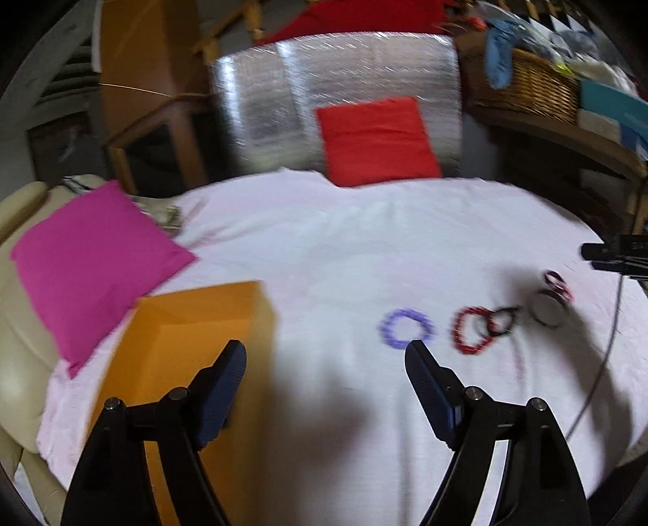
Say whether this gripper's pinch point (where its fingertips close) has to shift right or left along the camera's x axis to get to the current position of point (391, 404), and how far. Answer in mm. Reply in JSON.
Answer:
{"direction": "right", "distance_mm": 61}

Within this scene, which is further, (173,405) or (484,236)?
(484,236)

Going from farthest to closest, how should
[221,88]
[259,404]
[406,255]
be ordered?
[221,88] → [406,255] → [259,404]

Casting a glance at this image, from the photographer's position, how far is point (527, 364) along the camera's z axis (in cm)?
18.2

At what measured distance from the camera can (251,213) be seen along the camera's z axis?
57.6 centimetres

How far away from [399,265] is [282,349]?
0.651ft

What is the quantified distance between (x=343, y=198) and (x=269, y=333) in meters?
0.444

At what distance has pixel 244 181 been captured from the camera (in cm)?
64.2

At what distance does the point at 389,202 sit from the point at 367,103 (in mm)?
543

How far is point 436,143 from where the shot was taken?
2.834 ft

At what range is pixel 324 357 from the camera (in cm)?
25.4

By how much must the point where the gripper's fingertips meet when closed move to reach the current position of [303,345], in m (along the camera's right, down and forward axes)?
(-0.023, 0.040, 0.140)

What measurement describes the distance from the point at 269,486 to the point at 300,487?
1.09 inches

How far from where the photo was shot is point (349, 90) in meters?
0.758

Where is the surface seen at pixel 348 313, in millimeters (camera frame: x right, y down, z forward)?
(29, 42, 296)

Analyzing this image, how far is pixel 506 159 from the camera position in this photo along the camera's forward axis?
2.741 ft

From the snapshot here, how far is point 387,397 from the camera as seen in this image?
20.4cm

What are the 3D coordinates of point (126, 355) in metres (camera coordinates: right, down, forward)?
(-0.252, 0.098, 0.234)

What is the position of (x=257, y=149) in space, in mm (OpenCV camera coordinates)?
(-278, -545, 924)

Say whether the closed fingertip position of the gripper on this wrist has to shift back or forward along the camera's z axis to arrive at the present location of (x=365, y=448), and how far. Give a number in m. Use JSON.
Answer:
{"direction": "forward", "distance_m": 0.039}

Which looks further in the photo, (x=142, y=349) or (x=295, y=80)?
(x=295, y=80)

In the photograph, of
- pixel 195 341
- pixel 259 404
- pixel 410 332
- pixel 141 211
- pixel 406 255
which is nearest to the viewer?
pixel 259 404

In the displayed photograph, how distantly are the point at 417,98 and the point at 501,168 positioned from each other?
1.747 ft

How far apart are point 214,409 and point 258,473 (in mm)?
141

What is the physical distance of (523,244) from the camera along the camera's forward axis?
1.094ft

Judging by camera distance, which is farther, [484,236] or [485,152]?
[485,152]

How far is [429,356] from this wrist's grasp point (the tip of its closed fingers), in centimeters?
5.7
